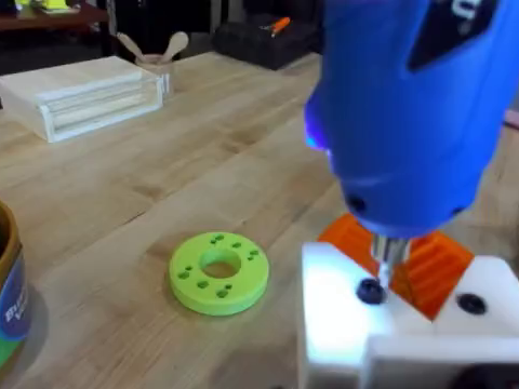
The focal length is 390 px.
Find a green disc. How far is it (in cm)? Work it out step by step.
Location: (215, 295)
Endpoints: (169, 273), (268, 273)
Span in the image = 268 − 169 = 99 px
Actual span ≈ 8.9 cm
Distance = focal length × actual span ÷ span in the image = 390 × 8.9 ÷ 99 = 35.1 cm
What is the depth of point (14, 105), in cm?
53.8
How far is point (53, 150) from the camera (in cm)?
51.2
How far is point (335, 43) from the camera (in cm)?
8.3
